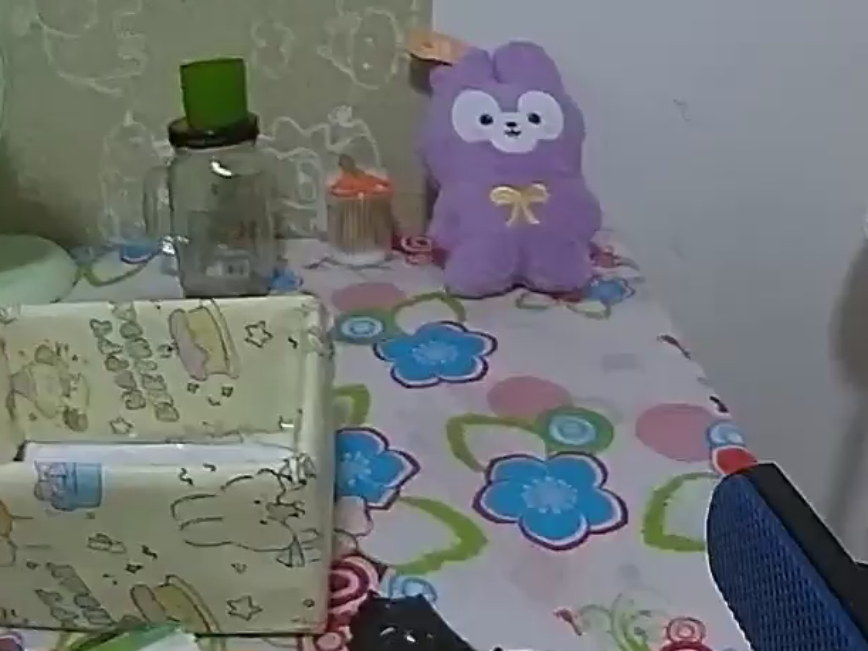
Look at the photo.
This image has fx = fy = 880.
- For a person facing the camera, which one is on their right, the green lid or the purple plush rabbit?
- the green lid
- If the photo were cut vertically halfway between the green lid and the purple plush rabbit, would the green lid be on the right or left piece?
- left
